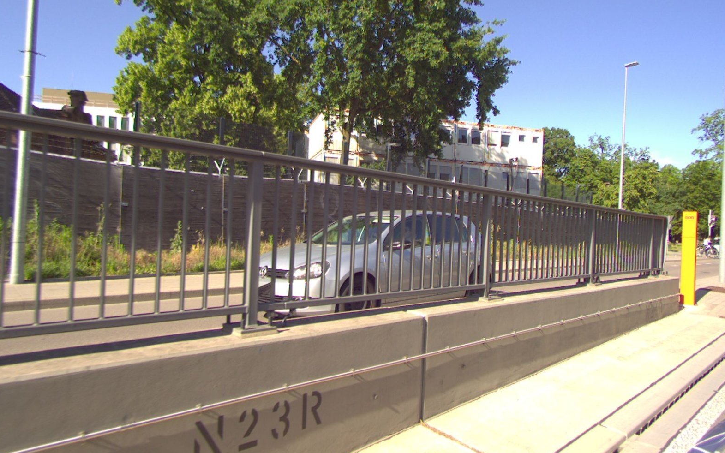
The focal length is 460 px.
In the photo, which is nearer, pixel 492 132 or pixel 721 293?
pixel 721 293

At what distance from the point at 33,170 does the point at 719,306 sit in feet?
42.1

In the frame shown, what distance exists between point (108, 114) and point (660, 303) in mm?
77541

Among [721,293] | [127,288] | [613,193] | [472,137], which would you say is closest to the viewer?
[127,288]

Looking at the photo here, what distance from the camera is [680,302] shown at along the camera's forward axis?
311 inches

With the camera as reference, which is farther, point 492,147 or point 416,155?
point 492,147

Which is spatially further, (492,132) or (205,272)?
(492,132)

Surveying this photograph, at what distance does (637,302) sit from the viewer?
6431 millimetres

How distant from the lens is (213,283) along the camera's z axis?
27.0 ft

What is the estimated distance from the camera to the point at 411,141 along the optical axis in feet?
106

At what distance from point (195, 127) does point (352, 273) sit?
3053cm

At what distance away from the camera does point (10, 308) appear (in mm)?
5856

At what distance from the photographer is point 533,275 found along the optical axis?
496 centimetres

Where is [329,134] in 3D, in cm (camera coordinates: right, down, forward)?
(-191, -503, 2588)

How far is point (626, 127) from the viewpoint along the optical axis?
25.4 metres

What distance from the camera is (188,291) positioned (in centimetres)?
758

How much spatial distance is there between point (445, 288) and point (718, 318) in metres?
4.49

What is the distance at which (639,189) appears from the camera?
156ft

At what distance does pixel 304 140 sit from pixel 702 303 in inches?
1333

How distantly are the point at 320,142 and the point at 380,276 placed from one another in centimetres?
2697

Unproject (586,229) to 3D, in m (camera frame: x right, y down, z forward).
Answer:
(2.80, 0.03, 5.89)

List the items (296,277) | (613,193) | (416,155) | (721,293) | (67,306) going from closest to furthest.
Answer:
(296,277) < (67,306) < (721,293) < (416,155) < (613,193)

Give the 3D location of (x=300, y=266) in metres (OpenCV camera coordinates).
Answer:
(-0.74, 0.46, 5.40)
